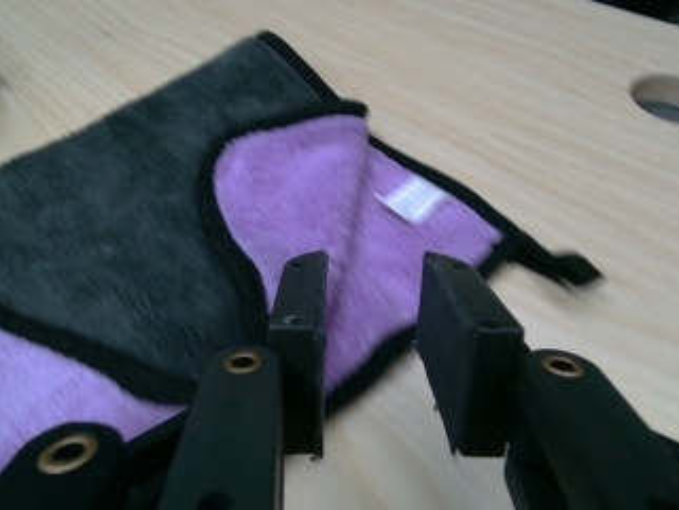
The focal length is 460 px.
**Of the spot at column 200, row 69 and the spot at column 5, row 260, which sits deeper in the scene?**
the spot at column 200, row 69

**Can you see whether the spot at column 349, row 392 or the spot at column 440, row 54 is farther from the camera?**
the spot at column 440, row 54

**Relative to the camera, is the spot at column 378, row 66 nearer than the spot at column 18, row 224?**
no

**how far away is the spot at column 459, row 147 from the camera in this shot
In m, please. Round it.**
approx. 0.24 m

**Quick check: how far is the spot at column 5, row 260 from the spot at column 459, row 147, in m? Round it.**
approx. 0.21 m

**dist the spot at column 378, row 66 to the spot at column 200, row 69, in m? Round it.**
approx. 0.11 m

